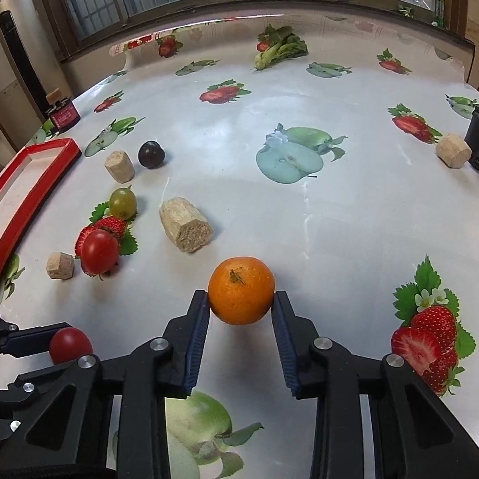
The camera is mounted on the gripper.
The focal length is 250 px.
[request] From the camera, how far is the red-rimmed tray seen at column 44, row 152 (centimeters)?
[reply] 31.4cm.
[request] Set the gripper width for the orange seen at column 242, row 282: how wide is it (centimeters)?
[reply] 3.2cm.
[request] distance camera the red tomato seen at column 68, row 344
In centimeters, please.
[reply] 11.5cm.
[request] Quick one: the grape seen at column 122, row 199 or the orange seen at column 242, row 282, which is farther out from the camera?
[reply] The grape.
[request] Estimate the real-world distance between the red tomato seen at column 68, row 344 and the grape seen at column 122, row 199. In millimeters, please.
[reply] 122mm.
